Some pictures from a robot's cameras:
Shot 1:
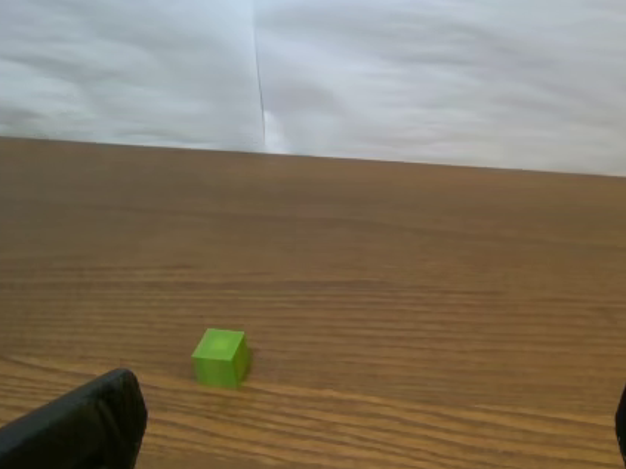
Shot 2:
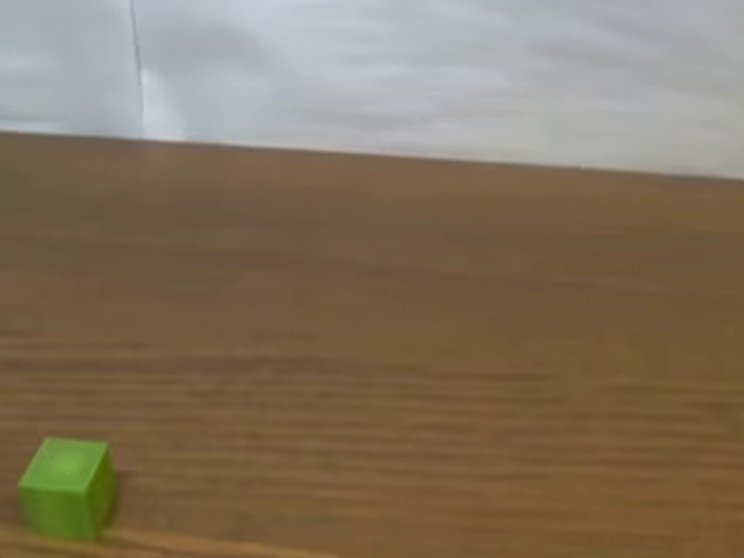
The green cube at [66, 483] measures 3.5cm across.
